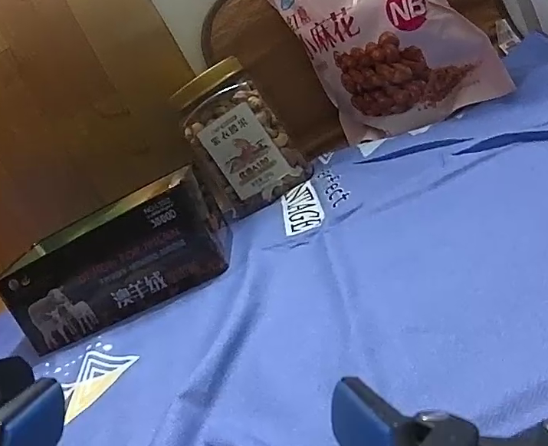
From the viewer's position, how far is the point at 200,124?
0.584m

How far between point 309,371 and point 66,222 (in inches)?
19.56

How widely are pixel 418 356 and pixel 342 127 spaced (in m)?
0.437

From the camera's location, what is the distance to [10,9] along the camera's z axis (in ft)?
1.951

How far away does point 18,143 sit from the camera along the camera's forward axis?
2.130 ft

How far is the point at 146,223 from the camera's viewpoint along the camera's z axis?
45.8 centimetres

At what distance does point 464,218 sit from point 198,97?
12.96 inches

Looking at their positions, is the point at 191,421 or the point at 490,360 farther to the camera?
the point at 191,421

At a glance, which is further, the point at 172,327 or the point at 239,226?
the point at 239,226

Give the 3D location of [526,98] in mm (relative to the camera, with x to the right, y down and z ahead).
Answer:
(232, -113, 475)

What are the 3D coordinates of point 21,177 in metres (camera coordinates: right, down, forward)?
(-0.314, -0.059, 0.664)

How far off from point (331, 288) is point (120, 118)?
40.8cm

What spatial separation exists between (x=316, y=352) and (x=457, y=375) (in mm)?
86

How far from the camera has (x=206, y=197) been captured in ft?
1.726

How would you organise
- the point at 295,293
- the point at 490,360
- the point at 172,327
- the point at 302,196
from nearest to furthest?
the point at 490,360
the point at 295,293
the point at 172,327
the point at 302,196

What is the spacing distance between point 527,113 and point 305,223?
0.215m

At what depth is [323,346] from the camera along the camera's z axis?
30.1 centimetres

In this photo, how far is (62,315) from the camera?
476 millimetres

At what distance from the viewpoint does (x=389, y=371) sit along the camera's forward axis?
0.261 meters

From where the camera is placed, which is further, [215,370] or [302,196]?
[302,196]

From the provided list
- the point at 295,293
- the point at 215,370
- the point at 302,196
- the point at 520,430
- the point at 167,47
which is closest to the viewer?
the point at 520,430

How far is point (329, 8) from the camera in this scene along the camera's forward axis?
0.548 metres

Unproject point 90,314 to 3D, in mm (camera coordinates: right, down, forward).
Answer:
(-159, 80, 476)
